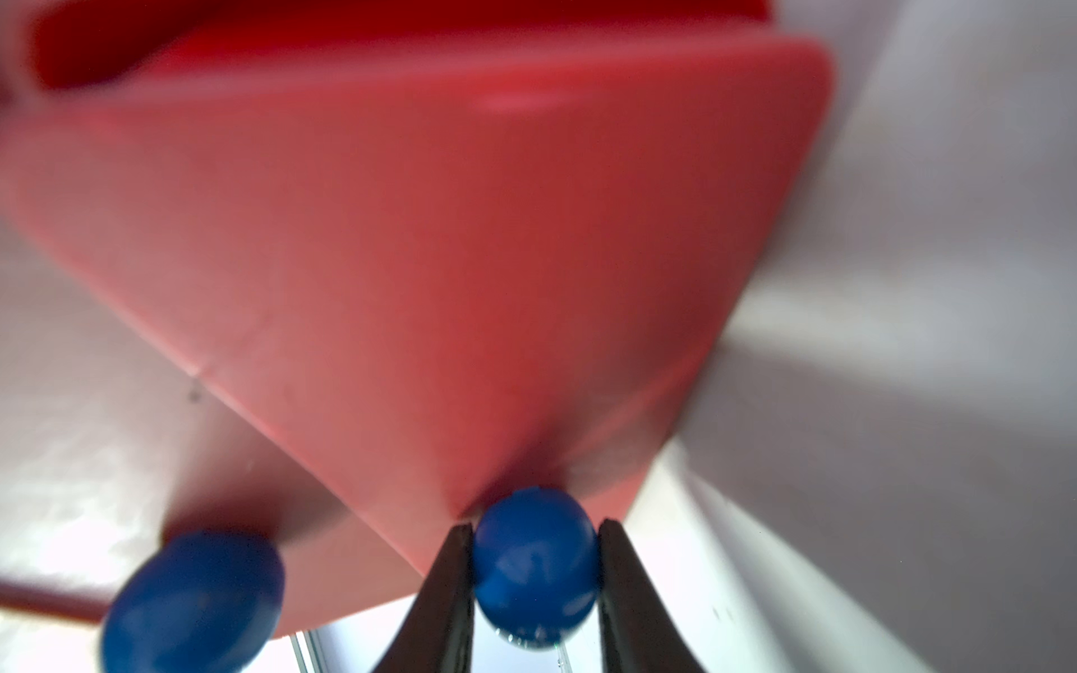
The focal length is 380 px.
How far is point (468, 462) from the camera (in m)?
0.08
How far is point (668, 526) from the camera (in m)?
0.10
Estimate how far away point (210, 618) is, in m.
0.08
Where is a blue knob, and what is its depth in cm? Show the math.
Location: (534, 568)
Edges: (474, 572), (599, 565)
Span in pixels = √((599 − 474)² + (572 − 565)²) = 125 px
Actual span ≈ 2.5 cm
Depth = focal length × actual span ÷ span in pixels = 380 × 2.5 ÷ 125 = 7.6 cm
